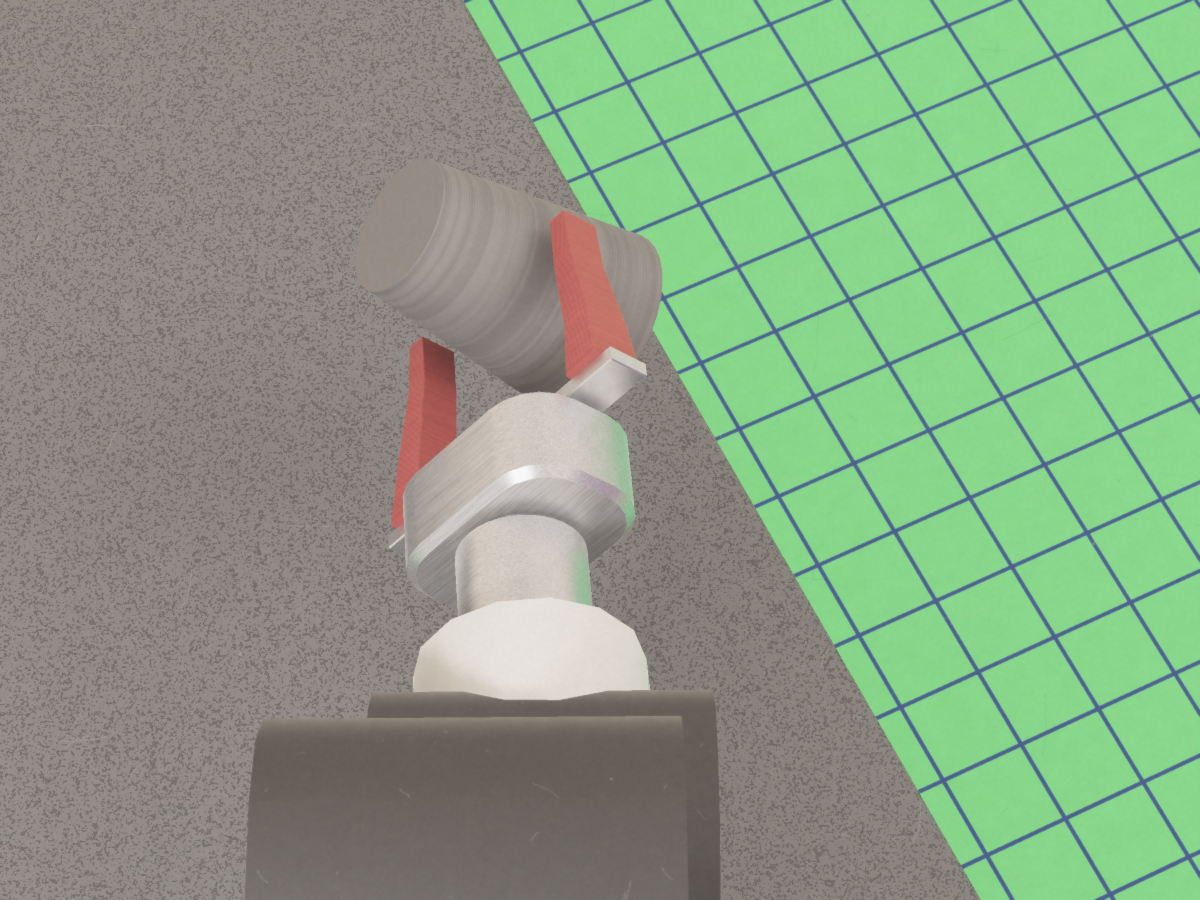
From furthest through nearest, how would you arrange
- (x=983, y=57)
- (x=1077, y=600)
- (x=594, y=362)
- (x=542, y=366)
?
(x=983, y=57) > (x=1077, y=600) > (x=542, y=366) > (x=594, y=362)

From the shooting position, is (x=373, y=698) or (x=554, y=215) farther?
(x=554, y=215)

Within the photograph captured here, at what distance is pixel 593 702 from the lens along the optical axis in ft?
3.585

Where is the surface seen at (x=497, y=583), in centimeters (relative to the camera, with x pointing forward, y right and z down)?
(114.7, -3.3, 4.3)

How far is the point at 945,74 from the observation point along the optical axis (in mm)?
2238

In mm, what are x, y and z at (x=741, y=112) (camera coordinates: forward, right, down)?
(2224, 89, -211)

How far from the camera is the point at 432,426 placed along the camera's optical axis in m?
1.252

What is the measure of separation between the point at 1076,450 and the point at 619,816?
4.207 feet

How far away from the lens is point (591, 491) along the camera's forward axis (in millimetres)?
1161

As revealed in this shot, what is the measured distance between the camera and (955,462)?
2105mm

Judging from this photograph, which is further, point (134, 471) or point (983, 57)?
point (983, 57)

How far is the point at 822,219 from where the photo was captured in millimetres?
2186

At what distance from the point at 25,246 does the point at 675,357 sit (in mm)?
778

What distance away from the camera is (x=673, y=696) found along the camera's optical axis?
3.606 feet

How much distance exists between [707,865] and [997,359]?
1116mm

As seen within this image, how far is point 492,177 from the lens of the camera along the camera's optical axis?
1427 millimetres

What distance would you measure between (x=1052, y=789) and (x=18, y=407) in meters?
0.819

